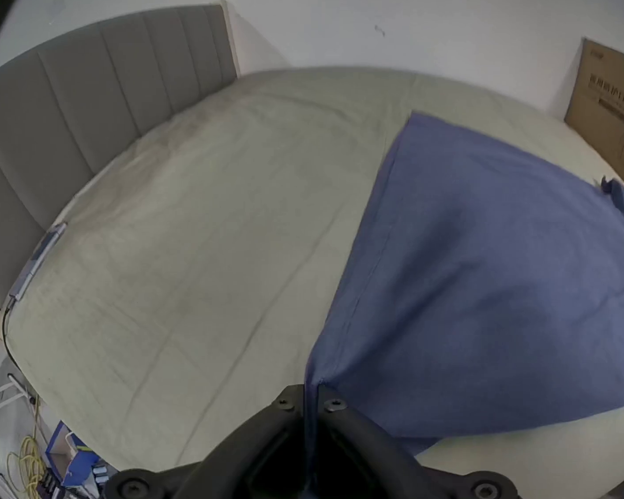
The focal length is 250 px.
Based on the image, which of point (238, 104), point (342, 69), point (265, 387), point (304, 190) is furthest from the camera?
point (342, 69)

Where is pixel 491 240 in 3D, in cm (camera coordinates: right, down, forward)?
(15.1, -1.2, 17.8)

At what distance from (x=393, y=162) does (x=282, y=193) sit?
0.430 ft

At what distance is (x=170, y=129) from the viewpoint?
0.450m

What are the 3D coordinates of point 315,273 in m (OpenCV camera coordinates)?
(0.002, 0.016, 0.170)

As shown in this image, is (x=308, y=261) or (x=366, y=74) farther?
(x=366, y=74)

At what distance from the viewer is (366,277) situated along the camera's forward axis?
0.534 ft

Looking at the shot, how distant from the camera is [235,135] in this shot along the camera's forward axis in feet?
1.167

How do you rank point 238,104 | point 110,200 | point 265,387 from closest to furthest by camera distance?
point 265,387 → point 110,200 → point 238,104

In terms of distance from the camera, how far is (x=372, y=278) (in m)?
0.161

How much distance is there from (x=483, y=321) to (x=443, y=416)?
0.069m

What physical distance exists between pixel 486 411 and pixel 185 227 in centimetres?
27.4

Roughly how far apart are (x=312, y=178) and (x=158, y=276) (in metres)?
0.171

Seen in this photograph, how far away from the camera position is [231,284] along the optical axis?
6.64 inches

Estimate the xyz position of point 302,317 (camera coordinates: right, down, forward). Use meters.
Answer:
(-0.006, 0.041, 0.148)

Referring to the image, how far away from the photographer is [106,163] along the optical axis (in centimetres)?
39.3

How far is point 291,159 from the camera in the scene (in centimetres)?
27.9

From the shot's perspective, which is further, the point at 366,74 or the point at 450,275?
the point at 366,74

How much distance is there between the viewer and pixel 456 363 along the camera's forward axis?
12.0 cm

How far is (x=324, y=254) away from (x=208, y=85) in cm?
82.1

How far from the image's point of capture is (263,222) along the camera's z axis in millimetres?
210

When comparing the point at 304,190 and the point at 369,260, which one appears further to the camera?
the point at 304,190

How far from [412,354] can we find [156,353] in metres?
0.163
